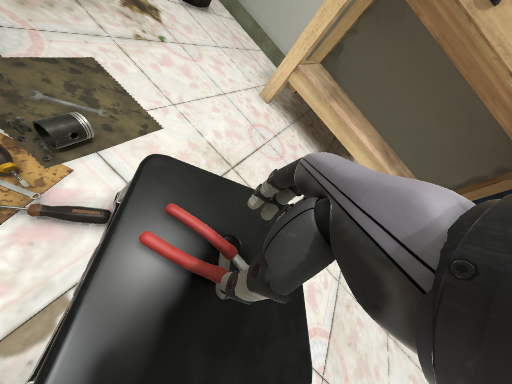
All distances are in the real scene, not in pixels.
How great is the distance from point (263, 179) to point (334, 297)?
50.4 centimetres

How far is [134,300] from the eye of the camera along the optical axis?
0.165 m

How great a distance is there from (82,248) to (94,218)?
5.7cm

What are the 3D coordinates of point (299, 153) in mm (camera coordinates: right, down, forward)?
(241, -213, 1005)

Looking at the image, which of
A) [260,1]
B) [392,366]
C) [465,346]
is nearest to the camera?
[465,346]

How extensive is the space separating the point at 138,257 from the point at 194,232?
2.43 inches

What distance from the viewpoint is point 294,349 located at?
0.229 m

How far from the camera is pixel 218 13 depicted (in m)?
1.268

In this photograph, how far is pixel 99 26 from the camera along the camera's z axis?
0.607 metres

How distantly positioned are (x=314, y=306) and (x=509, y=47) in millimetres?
1052

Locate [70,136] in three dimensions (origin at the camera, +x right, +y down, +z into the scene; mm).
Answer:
(-383, -115, 376)

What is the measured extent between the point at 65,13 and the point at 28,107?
0.408 meters

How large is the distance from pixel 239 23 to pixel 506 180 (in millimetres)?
2062

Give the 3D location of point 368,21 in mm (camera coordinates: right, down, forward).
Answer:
(676, -1025, 1092)

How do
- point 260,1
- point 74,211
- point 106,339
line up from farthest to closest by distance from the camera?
point 260,1, point 74,211, point 106,339

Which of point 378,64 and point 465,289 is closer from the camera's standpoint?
point 465,289

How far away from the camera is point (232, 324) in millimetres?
202

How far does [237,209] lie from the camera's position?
27.8 cm

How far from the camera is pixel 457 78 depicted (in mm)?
1044

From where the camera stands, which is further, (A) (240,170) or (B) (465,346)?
(A) (240,170)

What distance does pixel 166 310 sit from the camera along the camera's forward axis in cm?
17.5

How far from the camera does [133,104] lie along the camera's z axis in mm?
543

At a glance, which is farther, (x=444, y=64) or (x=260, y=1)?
(x=260, y=1)
